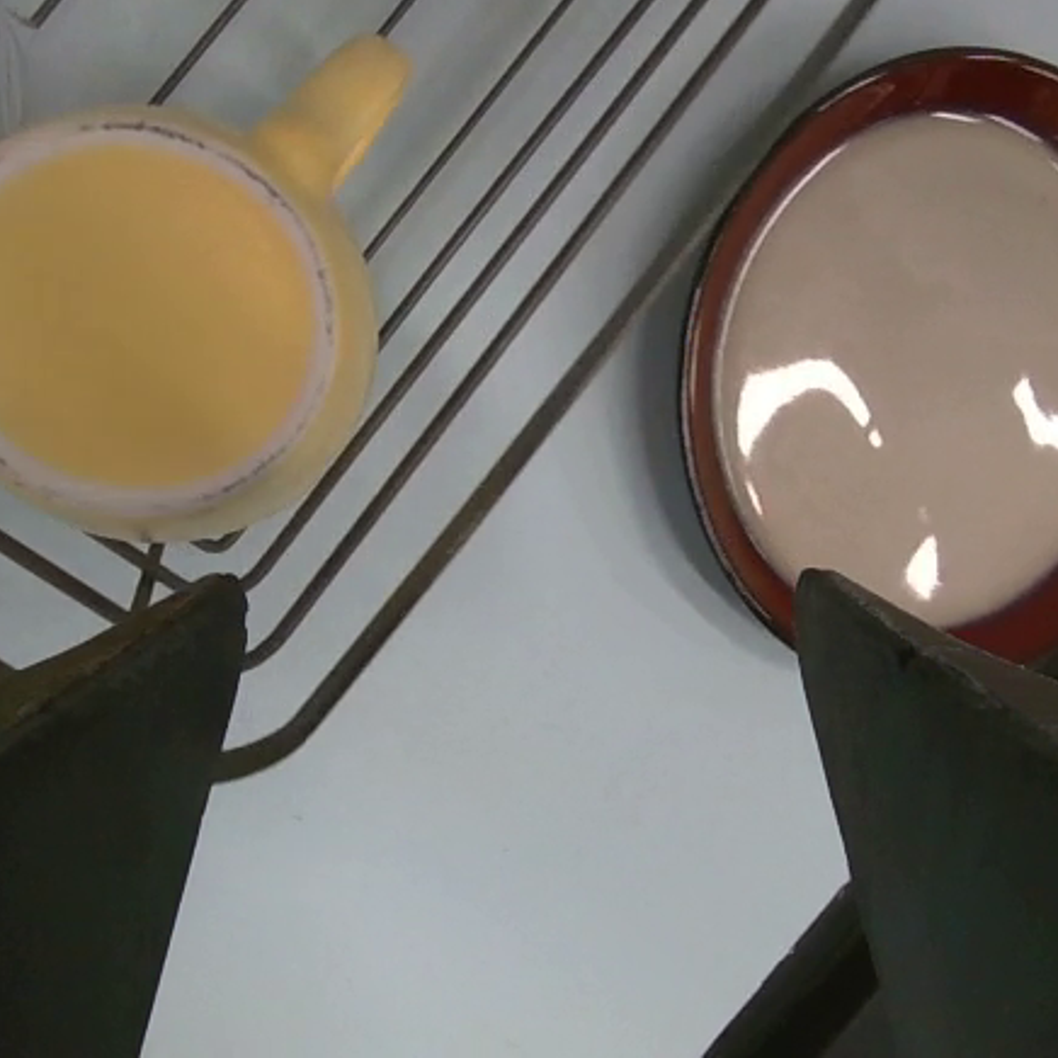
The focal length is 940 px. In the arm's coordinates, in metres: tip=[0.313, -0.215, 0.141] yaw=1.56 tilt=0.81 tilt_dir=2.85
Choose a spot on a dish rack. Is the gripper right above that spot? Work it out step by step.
Dish rack: pixel (607, 3)
Where the gripper would land: (399, 493)
Gap right in the picture ≈ 0.062 m
Gap up in the picture ≈ 0.140 m
Picture right, in the arm's axes = (cos(yaw), sin(yaw)) = (cos(1.56), sin(1.56)) = (0.011, 1.000)
Picture up, in the arm's axes = (-sin(yaw), cos(yaw)) = (-1.000, 0.011)
Move = gap right × picture right + gap up × picture up = 0.062 × (0.011, 1.000) + 0.140 × (-1.000, 0.011) = (-0.139, 0.064) m
Goal = tip + move = (0.313, -0.215) + (-0.139, 0.064) = (0.174, -0.151) m
Distance to move = √((-0.139)² + 0.064²) = 0.153 m
Lined up (within 0.02 m)? 0.153 ≥ 0.02, so no
